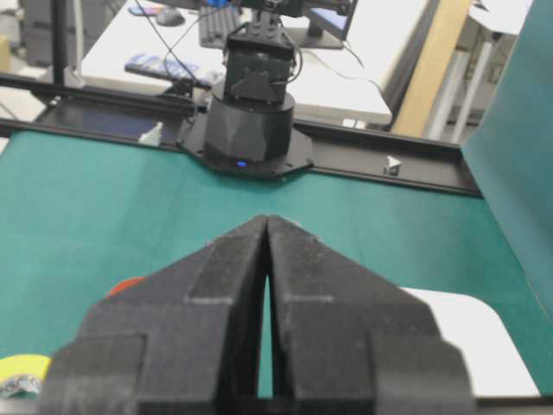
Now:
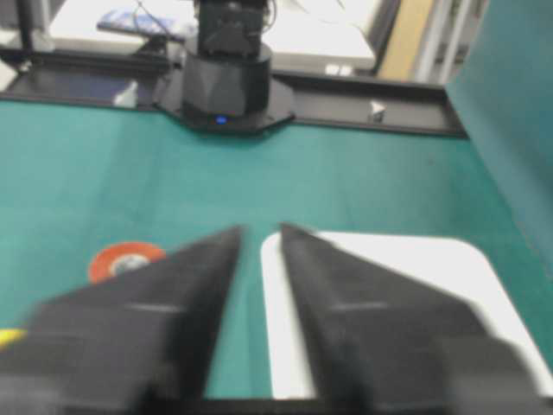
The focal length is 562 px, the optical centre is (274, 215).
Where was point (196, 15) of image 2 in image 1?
[224, 63]
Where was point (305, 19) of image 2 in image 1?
[325, 74]
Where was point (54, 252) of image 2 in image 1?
[72, 280]
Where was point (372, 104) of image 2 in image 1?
[388, 158]
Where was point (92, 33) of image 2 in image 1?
[119, 73]
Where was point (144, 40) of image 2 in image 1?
[170, 83]
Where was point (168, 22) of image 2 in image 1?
[193, 67]
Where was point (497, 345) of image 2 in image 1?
on the gripper
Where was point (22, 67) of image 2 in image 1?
[51, 101]
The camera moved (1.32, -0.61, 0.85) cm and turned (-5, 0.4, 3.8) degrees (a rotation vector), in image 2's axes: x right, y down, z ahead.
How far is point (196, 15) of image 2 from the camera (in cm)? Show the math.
Match in image 1: (224, 63)
Lens distortion: small
With the camera's turn undone = (224, 63) rotated by (5, -0.4, -3.8) degrees = (207, 13)
Parallax in x = 207 − 196 = 11 px
Pixels from centre = 207 − 274 = -67 px
Depth = (focal length × move right − pixels from centre × move ahead) / parallax = (562 × 1.32 − (-67) × 0.85) / 11 = (741.84 − (-56.95)) / 11 = 798.79 / 11 = 72.6 cm
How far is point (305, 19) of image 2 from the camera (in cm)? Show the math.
Match in image 1: (325, 74)
Lens distortion: small
With the camera's turn undone = (325, 74) rotated by (5, -0.4, -3.8) degrees = (311, 18)
Parallax in x = 311 − 305 = 6 px, too small to triangulate
Depth by eye ≈ 131.5 cm
